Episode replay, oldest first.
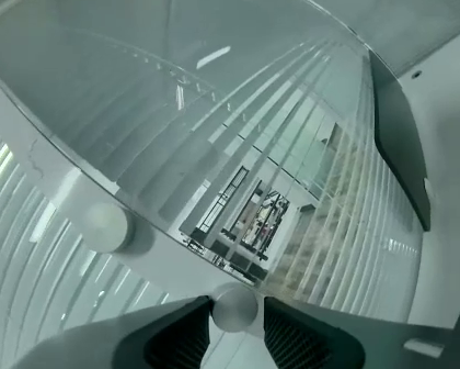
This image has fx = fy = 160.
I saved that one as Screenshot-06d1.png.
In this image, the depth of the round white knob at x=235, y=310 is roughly 93 millimetres.
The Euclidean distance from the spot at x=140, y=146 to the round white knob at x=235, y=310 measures 157 millimetres.
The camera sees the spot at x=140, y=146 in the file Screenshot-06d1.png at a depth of 143 millimetres.
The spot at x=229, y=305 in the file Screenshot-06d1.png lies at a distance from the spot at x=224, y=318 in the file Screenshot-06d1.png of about 11 millimetres.
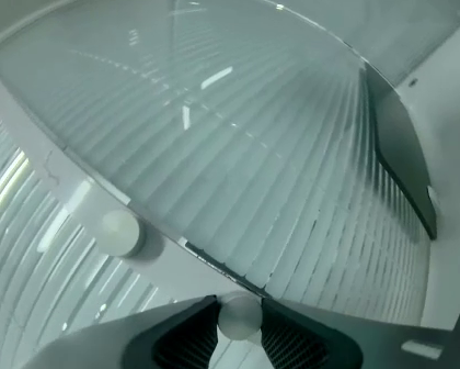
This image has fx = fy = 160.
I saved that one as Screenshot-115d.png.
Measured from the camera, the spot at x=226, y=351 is 89 millimetres away.
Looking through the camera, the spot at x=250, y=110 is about 220 millimetres away.
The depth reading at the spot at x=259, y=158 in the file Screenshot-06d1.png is 172 millimetres.
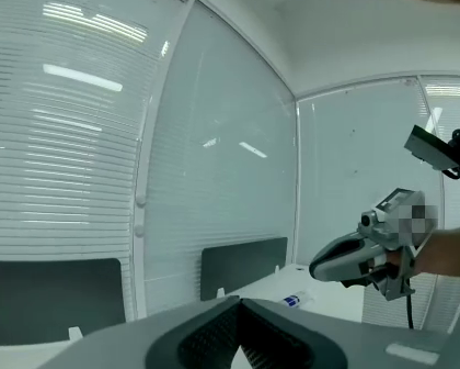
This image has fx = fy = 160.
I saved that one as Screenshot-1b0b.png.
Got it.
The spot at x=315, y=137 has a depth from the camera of 1360 millimetres.
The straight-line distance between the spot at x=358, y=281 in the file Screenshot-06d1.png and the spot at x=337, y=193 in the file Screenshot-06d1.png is 118 millimetres.
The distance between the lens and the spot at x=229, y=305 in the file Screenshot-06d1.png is 94 millimetres.
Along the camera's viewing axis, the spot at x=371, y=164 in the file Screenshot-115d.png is 239 millimetres out.
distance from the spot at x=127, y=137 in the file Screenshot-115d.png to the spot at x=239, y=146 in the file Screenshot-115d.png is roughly 121 millimetres
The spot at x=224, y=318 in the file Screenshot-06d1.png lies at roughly 91 millimetres from the camera.
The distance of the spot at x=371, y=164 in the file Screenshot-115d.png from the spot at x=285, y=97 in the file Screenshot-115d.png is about 187 millimetres.
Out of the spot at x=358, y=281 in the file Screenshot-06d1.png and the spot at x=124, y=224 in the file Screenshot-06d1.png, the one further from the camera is the spot at x=358, y=281 in the file Screenshot-06d1.png.
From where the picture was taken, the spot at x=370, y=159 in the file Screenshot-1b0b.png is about 1021 millimetres away.
